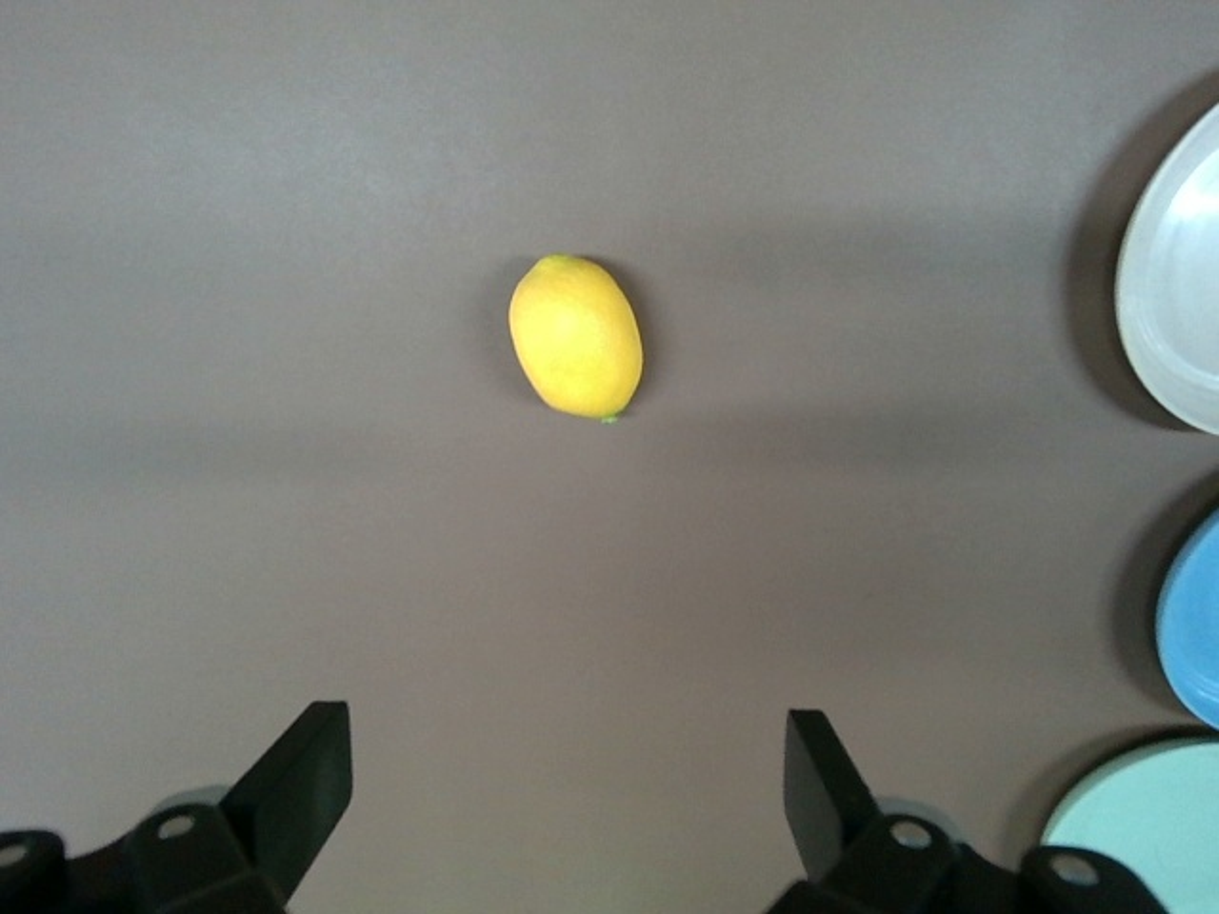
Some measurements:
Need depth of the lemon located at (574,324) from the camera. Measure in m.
I'd estimate 0.352 m.
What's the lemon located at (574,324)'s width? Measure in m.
0.061 m or so.
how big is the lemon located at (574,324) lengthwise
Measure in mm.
Somewhere around 87 mm.
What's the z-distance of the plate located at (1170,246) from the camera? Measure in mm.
Estimated at 385 mm.
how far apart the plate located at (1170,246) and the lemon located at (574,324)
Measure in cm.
That's roughly 31.7 cm.
